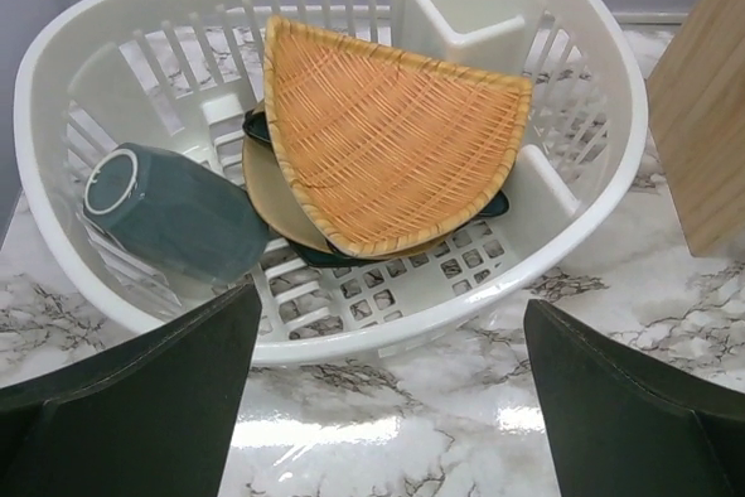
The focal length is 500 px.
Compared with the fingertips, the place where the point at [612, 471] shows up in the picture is lower.
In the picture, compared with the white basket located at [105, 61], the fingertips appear lower.
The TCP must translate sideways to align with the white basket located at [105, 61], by 22.5 centimetres to the left.
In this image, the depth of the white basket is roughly 37.5 centimetres.
